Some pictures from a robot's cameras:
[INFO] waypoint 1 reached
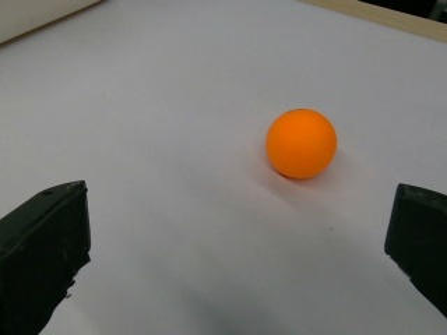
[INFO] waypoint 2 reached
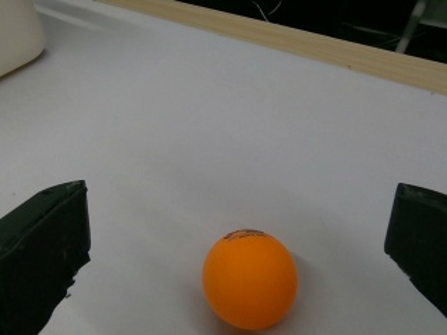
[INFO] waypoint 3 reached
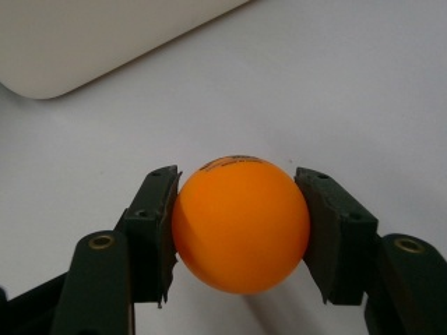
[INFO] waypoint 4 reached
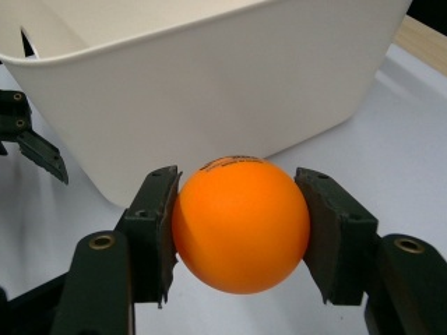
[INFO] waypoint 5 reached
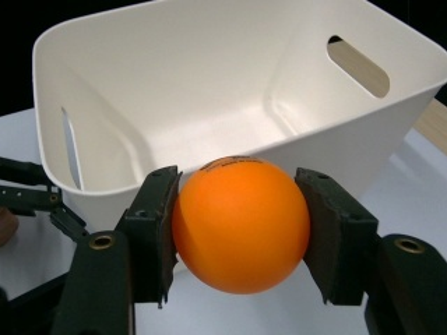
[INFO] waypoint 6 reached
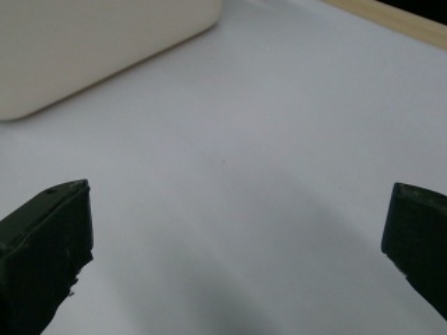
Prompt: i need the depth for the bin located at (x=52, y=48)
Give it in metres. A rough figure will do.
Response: 0.20m

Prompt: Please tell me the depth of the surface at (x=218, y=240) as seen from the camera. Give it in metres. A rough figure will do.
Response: 0.17m

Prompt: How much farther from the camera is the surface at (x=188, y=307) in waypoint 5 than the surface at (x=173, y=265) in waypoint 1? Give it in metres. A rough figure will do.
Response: 0.10m

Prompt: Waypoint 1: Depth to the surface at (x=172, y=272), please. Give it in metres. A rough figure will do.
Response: 0.15m

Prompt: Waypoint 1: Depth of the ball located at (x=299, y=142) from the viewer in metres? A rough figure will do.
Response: 0.17m

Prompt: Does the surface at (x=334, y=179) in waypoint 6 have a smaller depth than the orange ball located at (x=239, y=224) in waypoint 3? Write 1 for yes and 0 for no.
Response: 0

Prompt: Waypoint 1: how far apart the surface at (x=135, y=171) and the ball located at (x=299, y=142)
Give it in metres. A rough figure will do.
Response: 0.10m

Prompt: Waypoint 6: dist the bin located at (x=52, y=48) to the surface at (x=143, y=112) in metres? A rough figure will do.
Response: 0.08m

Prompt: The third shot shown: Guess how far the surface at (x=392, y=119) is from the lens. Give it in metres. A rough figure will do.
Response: 0.17m

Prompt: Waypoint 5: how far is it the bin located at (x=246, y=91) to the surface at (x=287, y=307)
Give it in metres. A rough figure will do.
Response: 0.24m

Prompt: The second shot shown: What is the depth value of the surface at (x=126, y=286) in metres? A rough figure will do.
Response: 0.15m

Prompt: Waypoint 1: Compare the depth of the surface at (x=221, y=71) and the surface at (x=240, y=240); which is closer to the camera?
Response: The surface at (x=240, y=240)

